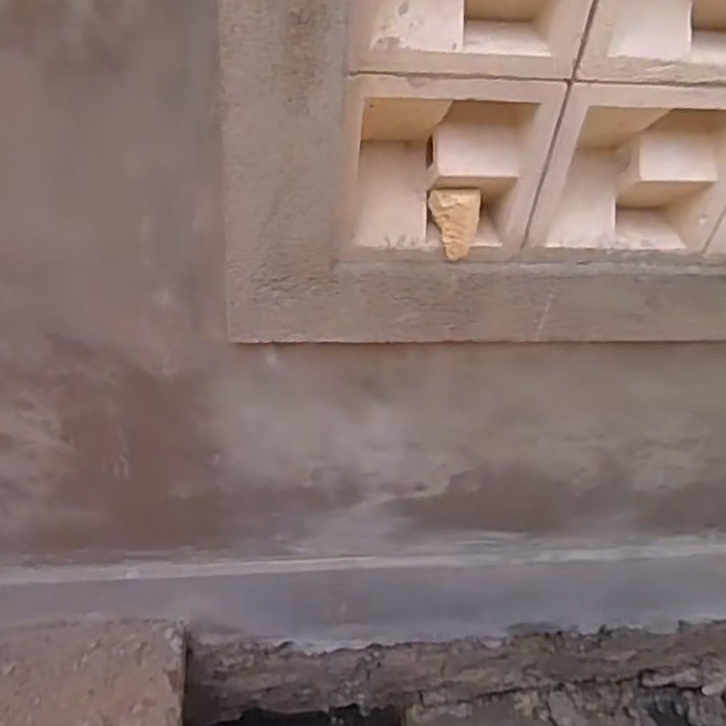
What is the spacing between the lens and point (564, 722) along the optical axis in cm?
152.6

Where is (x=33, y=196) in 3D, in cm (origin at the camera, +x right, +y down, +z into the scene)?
(-29.1, -14.7, 61.3)

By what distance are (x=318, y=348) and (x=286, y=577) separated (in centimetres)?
48.1

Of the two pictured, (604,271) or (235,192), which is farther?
(604,271)

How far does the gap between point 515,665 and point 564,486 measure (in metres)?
0.529

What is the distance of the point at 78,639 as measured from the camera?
1.108 m

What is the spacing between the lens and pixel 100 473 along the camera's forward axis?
90.8 centimetres

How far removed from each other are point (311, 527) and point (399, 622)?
293 mm

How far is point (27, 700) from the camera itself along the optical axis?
1.070 meters

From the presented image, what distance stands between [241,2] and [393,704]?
54.29 inches

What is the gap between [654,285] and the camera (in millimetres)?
766

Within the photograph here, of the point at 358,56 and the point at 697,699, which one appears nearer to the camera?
the point at 358,56

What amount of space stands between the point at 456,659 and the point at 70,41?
1185mm

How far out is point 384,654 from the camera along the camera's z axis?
1.286 m

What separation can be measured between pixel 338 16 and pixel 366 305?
298mm

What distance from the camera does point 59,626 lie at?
110.3 cm

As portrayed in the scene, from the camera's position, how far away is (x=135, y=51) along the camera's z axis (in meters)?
0.541

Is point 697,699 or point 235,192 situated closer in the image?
point 235,192

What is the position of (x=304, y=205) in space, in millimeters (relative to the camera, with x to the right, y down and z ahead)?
(-55, -148, 655)

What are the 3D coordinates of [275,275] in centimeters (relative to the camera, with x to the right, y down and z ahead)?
(-8.7, -8.8, 70.3)

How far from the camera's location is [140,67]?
1.805 ft

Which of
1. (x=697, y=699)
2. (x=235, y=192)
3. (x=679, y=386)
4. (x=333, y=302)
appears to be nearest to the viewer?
(x=235, y=192)

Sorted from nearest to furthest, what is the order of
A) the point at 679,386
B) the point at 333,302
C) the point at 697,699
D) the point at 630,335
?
1. the point at 333,302
2. the point at 630,335
3. the point at 679,386
4. the point at 697,699
